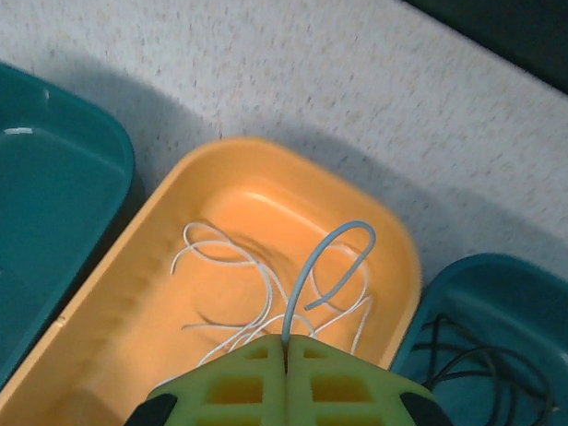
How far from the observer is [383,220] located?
22.0cm

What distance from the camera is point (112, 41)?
0.32m

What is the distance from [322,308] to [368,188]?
0.10 meters

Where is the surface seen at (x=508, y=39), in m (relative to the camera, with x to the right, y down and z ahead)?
(0.205, -0.158, 0.330)

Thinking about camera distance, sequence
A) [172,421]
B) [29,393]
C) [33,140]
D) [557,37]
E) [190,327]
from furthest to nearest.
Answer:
[557,37] → [33,140] → [190,327] → [29,393] → [172,421]

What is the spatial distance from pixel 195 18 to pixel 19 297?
0.27 metres

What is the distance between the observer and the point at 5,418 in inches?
7.00

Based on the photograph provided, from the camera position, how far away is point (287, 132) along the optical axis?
30.4cm

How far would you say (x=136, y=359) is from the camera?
241 mm

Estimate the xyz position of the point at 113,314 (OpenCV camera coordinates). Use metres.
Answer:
(-0.110, 0.066, 0.230)

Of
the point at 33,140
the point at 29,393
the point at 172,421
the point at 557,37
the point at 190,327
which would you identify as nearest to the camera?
the point at 172,421

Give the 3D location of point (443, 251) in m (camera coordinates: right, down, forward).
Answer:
(0.125, 0.030, 0.281)

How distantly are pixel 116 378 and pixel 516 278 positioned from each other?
0.870 feet

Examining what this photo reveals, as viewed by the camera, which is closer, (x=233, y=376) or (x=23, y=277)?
(x=233, y=376)

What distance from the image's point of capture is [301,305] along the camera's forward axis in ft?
0.84

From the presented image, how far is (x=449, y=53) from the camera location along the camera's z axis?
13.36 inches

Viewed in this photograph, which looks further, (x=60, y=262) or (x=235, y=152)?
(x=60, y=262)

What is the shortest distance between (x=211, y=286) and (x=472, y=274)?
17.5cm

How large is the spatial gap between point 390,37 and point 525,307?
0.26m

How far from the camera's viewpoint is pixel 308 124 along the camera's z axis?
30.8cm

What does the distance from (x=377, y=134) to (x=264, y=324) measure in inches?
7.15

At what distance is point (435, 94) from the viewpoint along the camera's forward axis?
324mm
